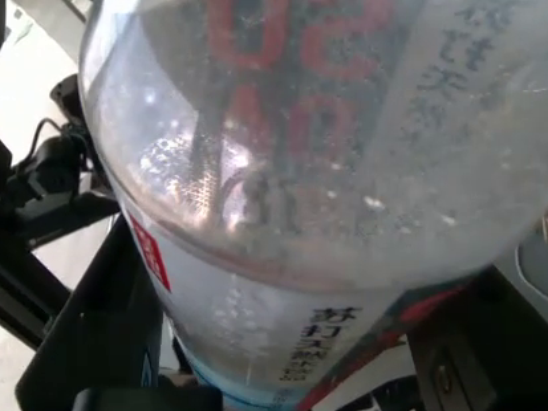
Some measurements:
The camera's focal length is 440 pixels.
<question>Along the viewing direction, how far away is the point at [33, 214], in mm? Roughly is fine. Answer in a sentence.</question>
<answer>From the lens, the point at [33, 214] is about 583 millimeters away.</answer>
<question>Do you think the point at [52, 308] or the point at [63, 176] is closer to the camera? Answer in a sentence.</question>
<answer>Of the point at [52, 308] and the point at [63, 176], nearest the camera position is the point at [52, 308].</answer>
<question>If you stretched a string from the point at [44, 202] straight to the point at [33, 214], how long would it be, in mm? Roughly is fine. Answer in a sentence.</question>
<answer>distance from the point at [44, 202] to the point at [33, 214] is roughly 24 millimeters</answer>
<question>What depth would a depth sensor at the camera report for the point at [24, 296], in mm? Roughly is fine. Answer in a sentence.</question>
<answer>The distance between the camera and the point at [24, 296] comes out to 269 millimeters.</answer>
<question>quick check: the point at [540, 280] or the point at [44, 202] closer to cam? Answer in a sentence.</question>
<answer>Of the point at [540, 280] and the point at [44, 202], the shallower in depth is the point at [44, 202].</answer>
<question>distance from the point at [63, 176] to the point at [52, 308], in mm? Roughly is fine. Answer in a sentence.</question>
<answer>Measured in 3D, the distance from the point at [63, 176] to the point at [52, 308] is 333 millimeters.</answer>
<question>Say how far the point at [24, 296] is from the point at [540, 280]. Report lengths in mm. Roughly is fine. Answer in a sentence.</question>
<answer>Measured in 3D, the distance from the point at [24, 296] to the point at [540, 280] is 1297 millimeters.</answer>
